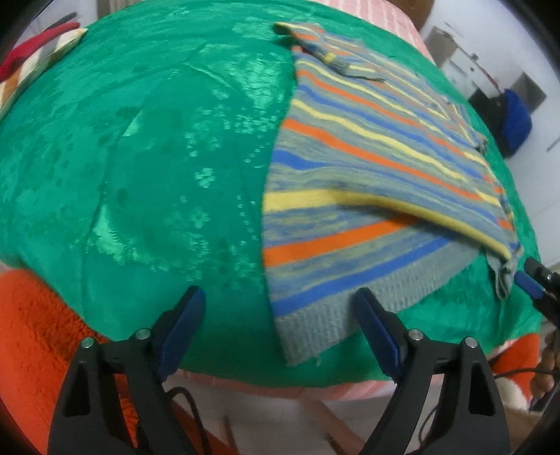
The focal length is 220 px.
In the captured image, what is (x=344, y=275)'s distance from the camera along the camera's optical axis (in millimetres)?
115

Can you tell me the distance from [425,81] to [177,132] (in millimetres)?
517

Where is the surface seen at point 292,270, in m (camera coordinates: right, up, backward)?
(0.008, -0.020, -0.112)

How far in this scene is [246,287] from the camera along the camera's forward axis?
0.358ft

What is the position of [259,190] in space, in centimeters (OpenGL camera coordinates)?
(-1.1, 2.4, -12.2)

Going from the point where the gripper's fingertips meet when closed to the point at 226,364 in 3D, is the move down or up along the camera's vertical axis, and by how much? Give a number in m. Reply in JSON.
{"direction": "down", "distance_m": 0.038}

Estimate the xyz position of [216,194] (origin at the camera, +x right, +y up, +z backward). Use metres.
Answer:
(-0.035, 0.022, -0.117)

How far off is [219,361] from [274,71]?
236 millimetres

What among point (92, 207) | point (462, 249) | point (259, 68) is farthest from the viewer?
point (259, 68)

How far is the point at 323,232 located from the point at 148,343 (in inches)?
3.97

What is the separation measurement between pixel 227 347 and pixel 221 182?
91mm

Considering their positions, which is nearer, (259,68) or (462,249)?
(462,249)

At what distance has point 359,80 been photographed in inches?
7.59

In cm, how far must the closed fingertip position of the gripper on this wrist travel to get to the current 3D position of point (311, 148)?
9.2

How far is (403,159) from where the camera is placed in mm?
151

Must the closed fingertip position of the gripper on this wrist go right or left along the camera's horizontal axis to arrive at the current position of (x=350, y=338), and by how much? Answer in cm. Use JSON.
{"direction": "right", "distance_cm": 4.4}

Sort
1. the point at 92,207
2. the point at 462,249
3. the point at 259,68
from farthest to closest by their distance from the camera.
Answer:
the point at 259,68 > the point at 462,249 > the point at 92,207

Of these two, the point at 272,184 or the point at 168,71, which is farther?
the point at 168,71

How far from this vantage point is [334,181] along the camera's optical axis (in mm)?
117

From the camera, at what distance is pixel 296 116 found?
135mm

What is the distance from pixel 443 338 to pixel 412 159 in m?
0.166

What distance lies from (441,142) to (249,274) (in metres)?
0.254

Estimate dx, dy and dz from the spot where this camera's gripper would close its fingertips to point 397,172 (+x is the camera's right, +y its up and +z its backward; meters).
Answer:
(0.089, 0.080, -0.009)

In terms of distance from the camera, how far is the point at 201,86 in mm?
139

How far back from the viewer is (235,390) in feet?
0.351

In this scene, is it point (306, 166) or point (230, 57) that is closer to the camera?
point (306, 166)

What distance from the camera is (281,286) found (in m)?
0.110
